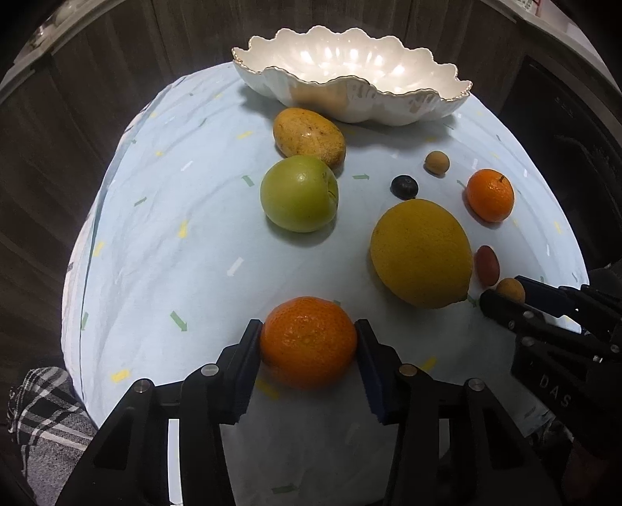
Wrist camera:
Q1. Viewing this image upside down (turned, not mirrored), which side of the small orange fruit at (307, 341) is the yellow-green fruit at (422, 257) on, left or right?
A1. Left

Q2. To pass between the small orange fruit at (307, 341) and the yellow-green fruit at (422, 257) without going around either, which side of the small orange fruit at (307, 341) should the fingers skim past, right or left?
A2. Right

